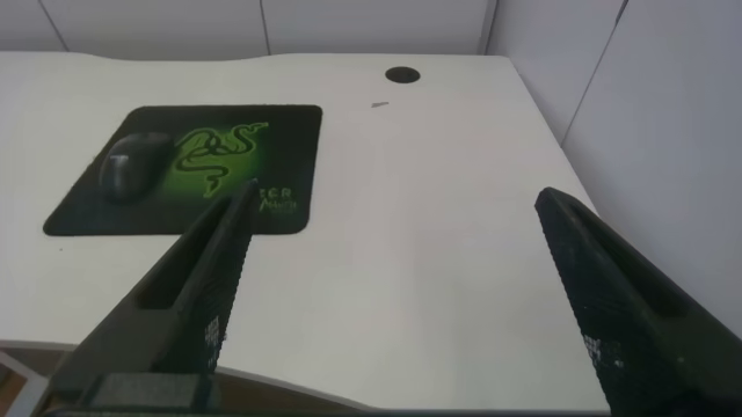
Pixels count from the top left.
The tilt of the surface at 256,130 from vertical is 90°.
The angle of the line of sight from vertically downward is 44°.
